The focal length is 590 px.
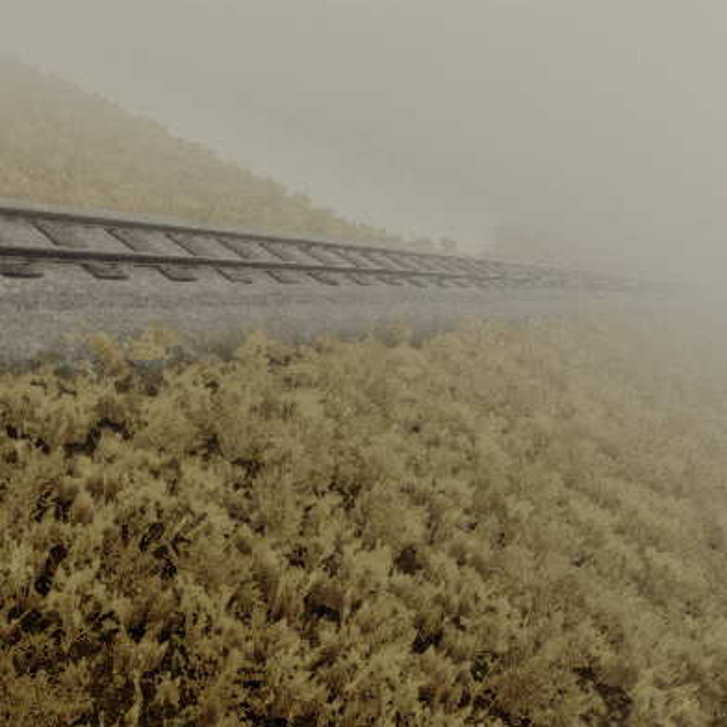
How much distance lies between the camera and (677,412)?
14.4m

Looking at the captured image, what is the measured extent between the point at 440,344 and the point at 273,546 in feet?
24.3

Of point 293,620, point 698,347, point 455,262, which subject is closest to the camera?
point 293,620

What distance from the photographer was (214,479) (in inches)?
220

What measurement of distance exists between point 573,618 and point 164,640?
3.69m

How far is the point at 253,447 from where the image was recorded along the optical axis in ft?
21.3

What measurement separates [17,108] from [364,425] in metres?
17.2

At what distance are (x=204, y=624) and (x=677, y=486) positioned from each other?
9099 millimetres

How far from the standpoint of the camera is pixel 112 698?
3.80 m

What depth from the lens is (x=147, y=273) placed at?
8827 mm

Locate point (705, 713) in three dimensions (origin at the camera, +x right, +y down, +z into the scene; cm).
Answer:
(324, 333, 590)

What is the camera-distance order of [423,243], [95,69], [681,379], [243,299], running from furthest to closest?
1. [95,69]
2. [423,243]
3. [681,379]
4. [243,299]

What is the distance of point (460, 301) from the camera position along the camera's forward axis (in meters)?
15.8

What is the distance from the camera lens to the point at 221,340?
825 cm

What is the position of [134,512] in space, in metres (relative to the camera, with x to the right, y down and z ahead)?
(-2.11, 1.37, 5.33)

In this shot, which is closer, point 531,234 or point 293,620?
point 293,620

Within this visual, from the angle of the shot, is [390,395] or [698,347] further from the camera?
[698,347]

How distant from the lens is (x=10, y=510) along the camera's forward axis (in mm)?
4441

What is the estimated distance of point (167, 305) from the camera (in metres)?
8.41

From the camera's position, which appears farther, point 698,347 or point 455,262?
point 698,347
